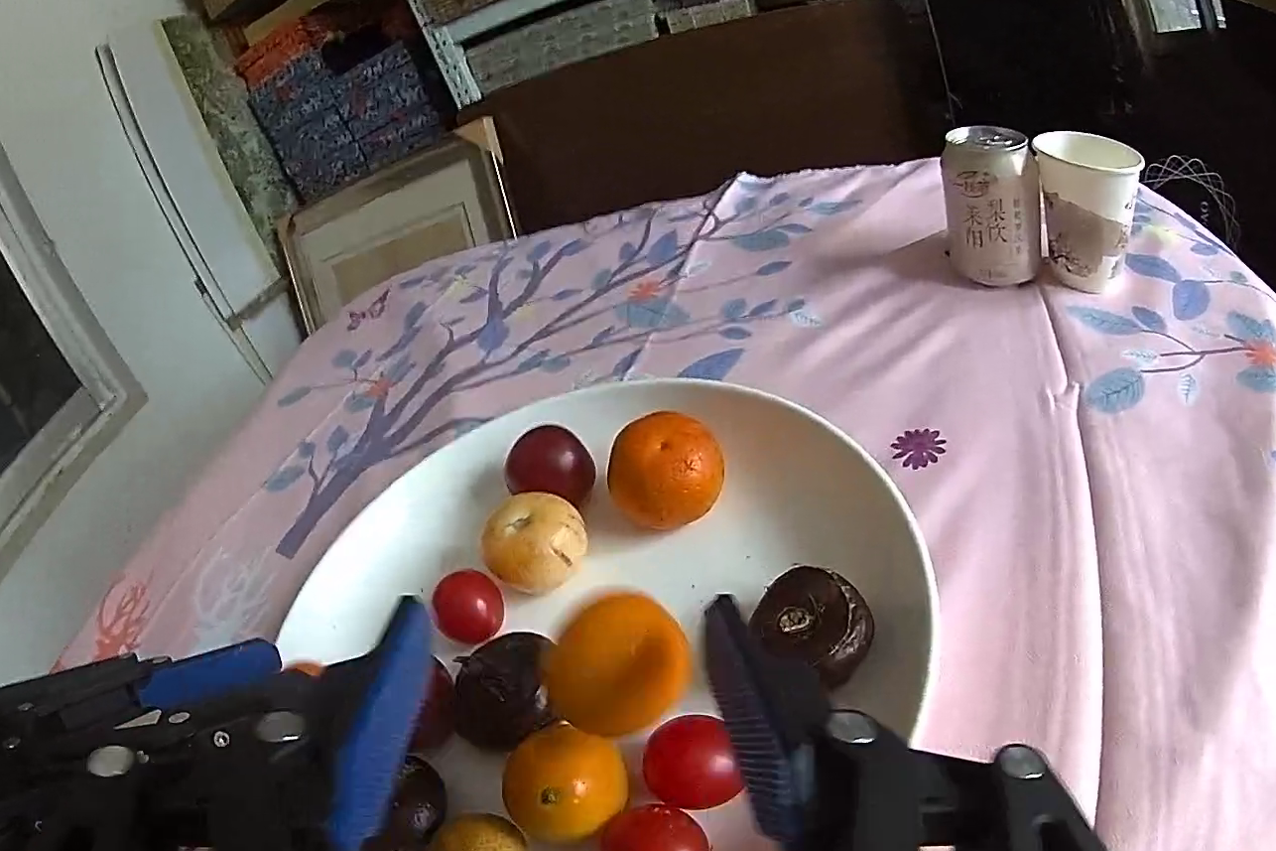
(1) If the photo were a map with north at the top, would the drink can @ column 987, row 165 be north of the orange @ column 667, row 465?
Solution: Yes.
(2) Project the centers of the drink can @ column 987, row 165 and the orange @ column 667, row 465 onto the image's horizontal axis. Which end of the resulting interval, left or right, comes from the drink can @ column 987, row 165?
Solution: Right.
(3) Suppose a gust pushed the orange @ column 667, row 465 leftward in the camera's view. Would that bring it nearer to the drink can @ column 987, row 165 side to side?
Solution: No.
(4) If rows were numbered upward starting from the bottom edge, which of the drink can @ column 987, row 165 or the orange @ column 667, row 465 would be in a lower-numbered row?
Solution: The orange.
